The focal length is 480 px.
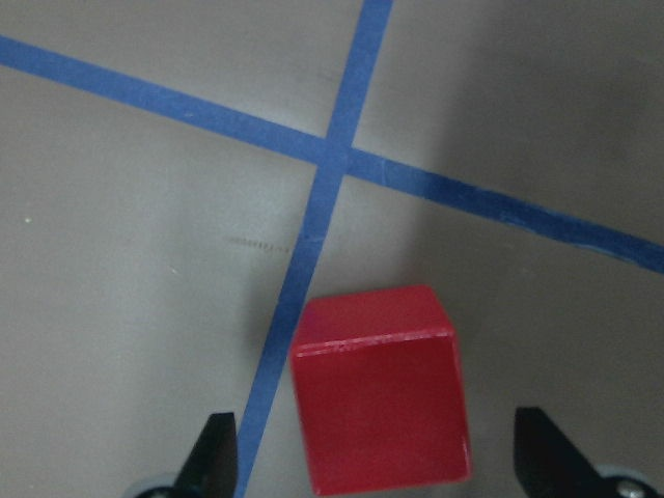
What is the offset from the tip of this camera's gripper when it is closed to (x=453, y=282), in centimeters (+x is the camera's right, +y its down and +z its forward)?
(3.2, -4.6, 2.1)

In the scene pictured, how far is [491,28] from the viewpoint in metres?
0.163

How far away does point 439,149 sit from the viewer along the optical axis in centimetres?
17.2

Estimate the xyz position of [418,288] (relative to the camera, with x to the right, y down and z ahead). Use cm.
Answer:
(3.1, 1.4, 17.7)

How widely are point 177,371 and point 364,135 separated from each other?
0.117 metres

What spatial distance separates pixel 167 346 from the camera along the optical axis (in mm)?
190

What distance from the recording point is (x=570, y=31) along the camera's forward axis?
0.533 feet

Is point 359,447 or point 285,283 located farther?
point 285,283

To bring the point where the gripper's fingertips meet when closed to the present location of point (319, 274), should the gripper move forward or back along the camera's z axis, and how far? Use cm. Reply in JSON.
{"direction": "forward", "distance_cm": 2.2}

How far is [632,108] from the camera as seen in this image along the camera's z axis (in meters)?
0.166

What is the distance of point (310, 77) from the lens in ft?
0.553

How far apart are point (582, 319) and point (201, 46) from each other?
0.171 m

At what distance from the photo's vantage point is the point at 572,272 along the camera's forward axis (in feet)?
0.584

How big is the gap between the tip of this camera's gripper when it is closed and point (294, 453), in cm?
5.3

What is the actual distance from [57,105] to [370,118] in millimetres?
113

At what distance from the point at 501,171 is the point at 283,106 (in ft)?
0.266

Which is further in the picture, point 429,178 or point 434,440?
point 429,178

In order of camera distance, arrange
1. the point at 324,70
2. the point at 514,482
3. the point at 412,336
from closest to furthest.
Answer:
1. the point at 412,336
2. the point at 324,70
3. the point at 514,482

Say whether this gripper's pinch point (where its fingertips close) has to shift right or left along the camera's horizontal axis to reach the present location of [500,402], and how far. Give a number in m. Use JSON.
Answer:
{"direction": "right", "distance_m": 0.053}

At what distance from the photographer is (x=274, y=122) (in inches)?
6.77

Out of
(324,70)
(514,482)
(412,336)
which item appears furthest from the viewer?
(514,482)

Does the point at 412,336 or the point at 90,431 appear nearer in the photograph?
the point at 412,336

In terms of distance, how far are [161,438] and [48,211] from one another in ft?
0.330

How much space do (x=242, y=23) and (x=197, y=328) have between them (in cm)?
11.3

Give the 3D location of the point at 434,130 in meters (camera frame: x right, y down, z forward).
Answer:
(0.035, -0.043, 0.170)

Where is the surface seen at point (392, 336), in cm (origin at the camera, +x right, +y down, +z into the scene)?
(1.7, 2.5, 13.9)

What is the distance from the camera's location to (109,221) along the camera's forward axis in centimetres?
18.1
